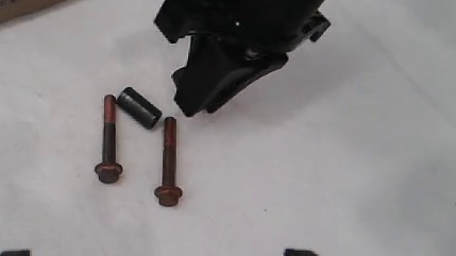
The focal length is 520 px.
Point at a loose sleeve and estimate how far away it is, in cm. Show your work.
Location: (139, 107)
Edges: (120, 93), (156, 122)
Size in the image = √((156 − 120)² + (122 − 93)²) = 46 px
Actual size ≈ 3.5 cm
Depth = focal length × actual size ÷ size in the image = 520 × 3.5 ÷ 46 = 39.6 cm
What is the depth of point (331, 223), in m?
0.392
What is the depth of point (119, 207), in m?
0.367
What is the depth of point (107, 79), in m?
0.411
